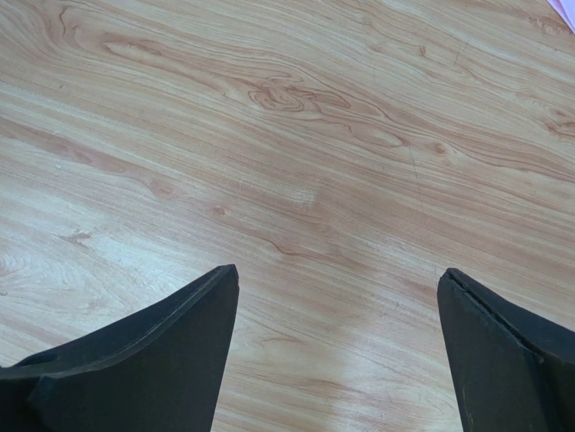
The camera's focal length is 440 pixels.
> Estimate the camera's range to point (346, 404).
That's 12.9 in.
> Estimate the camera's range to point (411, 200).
That's 13.4 in.
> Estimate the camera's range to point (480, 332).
That's 3.9 in.
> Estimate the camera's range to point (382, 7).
That's 14.3 in.
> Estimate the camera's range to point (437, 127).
That's 13.7 in.
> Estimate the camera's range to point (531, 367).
That's 2.8 in.
